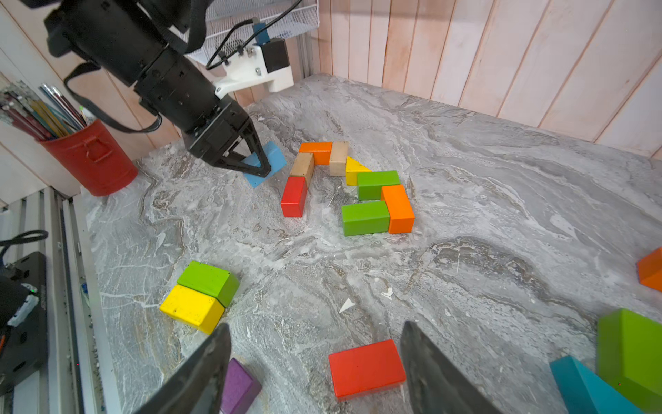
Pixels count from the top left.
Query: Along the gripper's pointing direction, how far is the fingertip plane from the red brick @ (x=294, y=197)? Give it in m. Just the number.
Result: 0.249
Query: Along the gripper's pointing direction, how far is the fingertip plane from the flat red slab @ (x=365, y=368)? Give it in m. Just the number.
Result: 0.054
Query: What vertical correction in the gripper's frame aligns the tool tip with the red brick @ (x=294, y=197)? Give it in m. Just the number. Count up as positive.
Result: -0.057
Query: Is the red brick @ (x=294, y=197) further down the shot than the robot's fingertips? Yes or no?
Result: no
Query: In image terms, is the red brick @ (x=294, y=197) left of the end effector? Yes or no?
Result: yes
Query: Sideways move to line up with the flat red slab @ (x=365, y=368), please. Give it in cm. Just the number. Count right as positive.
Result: +4.0
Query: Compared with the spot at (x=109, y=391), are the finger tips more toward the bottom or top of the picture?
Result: top
